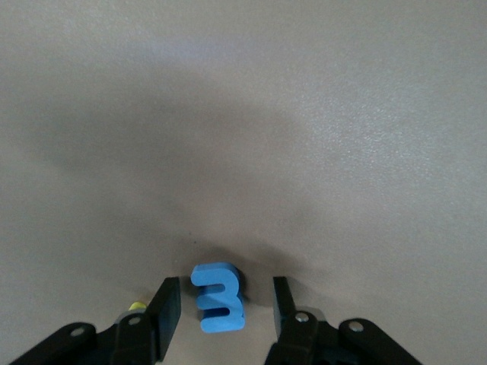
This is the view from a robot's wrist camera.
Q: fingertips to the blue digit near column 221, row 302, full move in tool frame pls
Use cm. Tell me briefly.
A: Looks like 0.2 cm left, 0.1 cm down and 1.1 cm back.
